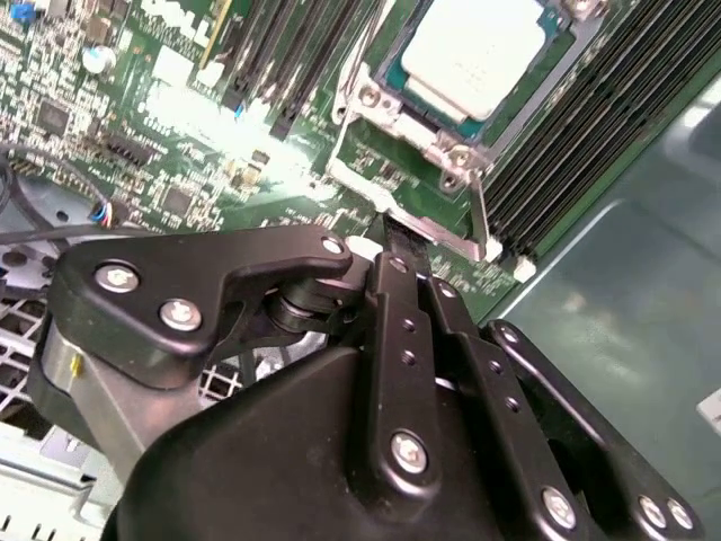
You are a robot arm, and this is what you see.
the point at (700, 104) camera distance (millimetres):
181
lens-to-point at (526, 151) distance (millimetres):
191
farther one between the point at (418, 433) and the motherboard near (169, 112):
motherboard near (169, 112)
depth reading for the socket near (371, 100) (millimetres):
177
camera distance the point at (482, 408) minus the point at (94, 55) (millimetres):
-83
